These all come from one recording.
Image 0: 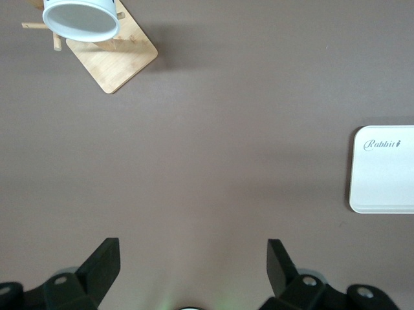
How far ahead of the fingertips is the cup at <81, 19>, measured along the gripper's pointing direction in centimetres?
20.5 centimeters
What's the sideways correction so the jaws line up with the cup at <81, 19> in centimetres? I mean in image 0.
Left 16.9 centimeters
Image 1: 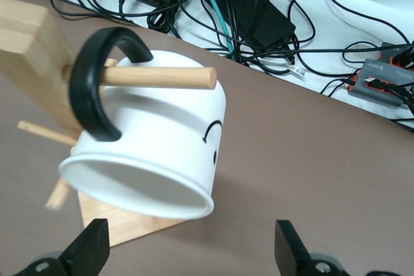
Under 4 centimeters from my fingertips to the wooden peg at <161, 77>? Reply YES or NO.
NO
